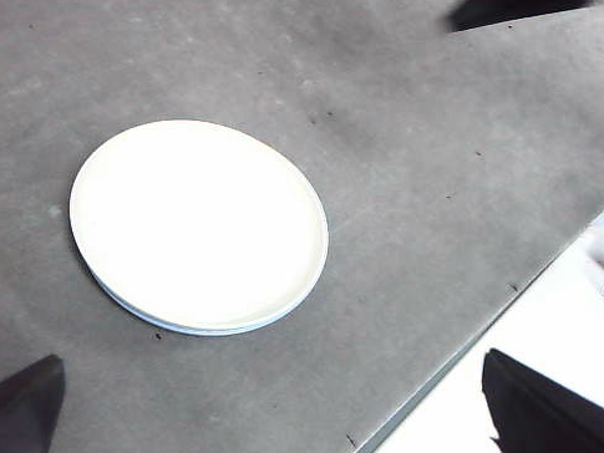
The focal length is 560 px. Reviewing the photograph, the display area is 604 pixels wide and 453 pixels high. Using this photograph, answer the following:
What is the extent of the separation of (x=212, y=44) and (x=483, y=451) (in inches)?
18.39

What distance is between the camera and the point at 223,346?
423 millimetres

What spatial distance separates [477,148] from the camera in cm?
62.1

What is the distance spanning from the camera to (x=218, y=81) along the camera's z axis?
1.895ft

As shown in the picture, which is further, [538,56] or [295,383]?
[538,56]

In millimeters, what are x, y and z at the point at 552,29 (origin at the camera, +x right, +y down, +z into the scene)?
(342, -271, 798)

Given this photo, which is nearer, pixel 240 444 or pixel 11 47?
pixel 240 444

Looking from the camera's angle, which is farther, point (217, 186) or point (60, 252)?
point (217, 186)

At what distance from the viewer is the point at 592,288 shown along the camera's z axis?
54.6 centimetres

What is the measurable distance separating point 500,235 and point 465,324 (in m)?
0.114

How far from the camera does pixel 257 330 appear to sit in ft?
1.436

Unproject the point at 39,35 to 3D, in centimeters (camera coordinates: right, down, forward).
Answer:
(-25.9, -18.8, 55.0)

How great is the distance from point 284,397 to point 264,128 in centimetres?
26.6

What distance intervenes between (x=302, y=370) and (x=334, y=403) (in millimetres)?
34

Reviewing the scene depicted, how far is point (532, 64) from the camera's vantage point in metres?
0.739

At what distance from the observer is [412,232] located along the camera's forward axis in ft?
1.745

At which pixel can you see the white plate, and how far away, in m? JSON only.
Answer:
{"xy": [199, 225], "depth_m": 0.468}

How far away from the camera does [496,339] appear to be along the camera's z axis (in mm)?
490
